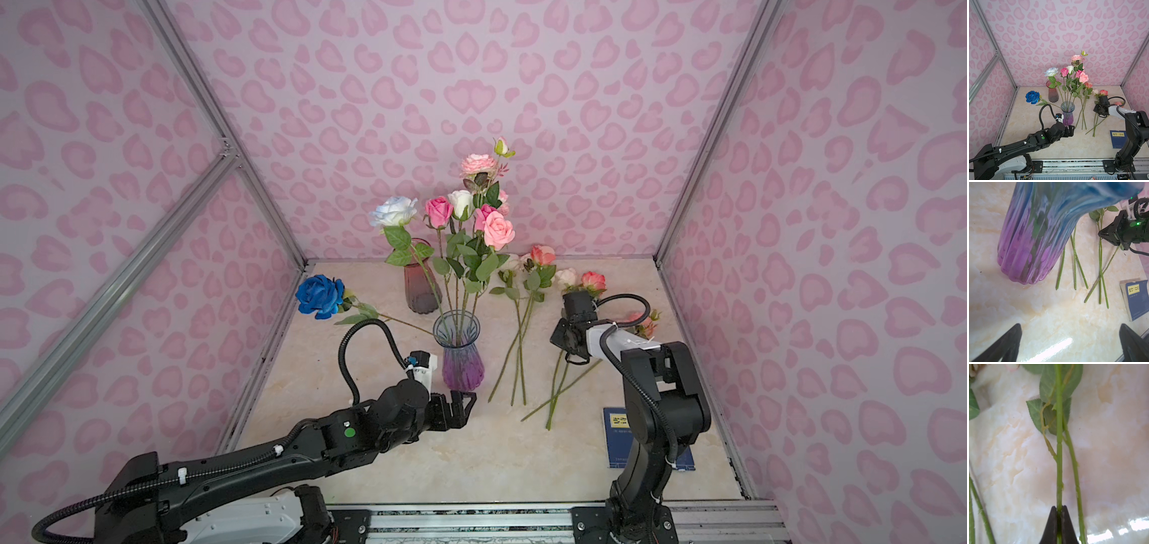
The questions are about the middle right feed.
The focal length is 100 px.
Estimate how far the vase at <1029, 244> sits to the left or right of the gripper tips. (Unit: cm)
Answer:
4.7 centimeters to the left
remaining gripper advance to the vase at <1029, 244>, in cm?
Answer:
6.3 centimeters
